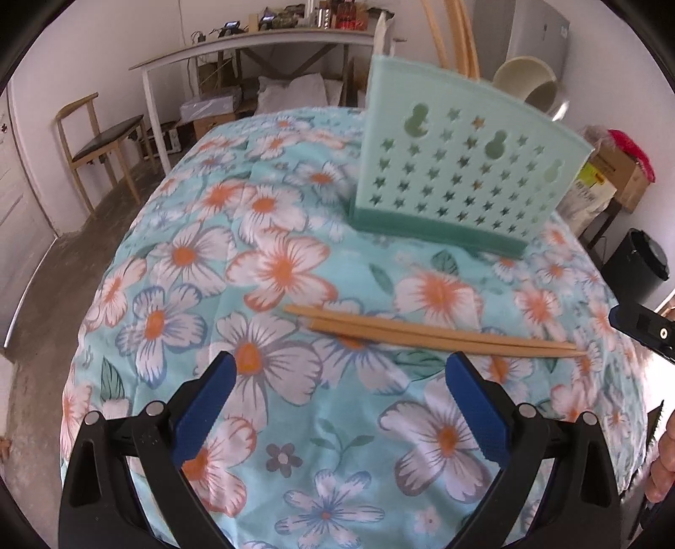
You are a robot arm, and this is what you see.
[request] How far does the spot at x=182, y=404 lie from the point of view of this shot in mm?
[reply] 66
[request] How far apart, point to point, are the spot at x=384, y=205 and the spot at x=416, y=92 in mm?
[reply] 94
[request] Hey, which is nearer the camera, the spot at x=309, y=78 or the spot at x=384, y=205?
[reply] spot at x=384, y=205
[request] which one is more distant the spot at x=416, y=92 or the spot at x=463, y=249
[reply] spot at x=463, y=249
